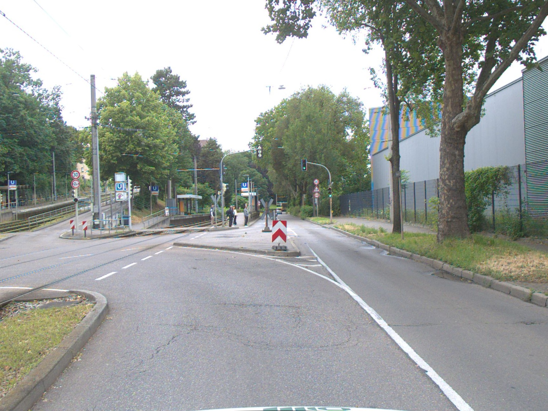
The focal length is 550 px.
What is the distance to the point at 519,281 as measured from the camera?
427 inches

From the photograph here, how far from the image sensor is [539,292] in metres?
9.51

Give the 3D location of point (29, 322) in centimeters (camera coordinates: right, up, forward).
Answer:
(-319, -146, 725)

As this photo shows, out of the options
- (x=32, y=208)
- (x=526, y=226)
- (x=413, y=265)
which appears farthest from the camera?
(x=32, y=208)

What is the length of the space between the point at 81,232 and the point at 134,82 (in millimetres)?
22953

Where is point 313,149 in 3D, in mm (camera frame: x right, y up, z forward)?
(4582, 6066, 63298)

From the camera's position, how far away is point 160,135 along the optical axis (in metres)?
55.3

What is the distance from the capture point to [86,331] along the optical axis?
6.48 meters

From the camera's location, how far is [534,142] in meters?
25.0

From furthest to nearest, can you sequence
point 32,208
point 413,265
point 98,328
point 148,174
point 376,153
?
point 32,208 → point 376,153 → point 148,174 → point 413,265 → point 98,328

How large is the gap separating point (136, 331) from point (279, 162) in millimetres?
71104

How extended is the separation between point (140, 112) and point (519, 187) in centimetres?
4290

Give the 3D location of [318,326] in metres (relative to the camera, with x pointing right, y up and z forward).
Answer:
(0.60, -1.55, 7.42)

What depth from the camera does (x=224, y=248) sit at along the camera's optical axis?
2066cm

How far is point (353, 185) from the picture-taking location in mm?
76498

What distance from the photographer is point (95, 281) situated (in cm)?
1194

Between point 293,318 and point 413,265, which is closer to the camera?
point 293,318

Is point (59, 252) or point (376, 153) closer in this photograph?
point (59, 252)

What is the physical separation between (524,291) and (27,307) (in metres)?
8.68

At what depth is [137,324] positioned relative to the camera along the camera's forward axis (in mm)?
7397

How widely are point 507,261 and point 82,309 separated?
367 inches

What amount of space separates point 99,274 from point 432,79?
1701 cm

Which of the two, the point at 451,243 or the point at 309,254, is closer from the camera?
the point at 451,243
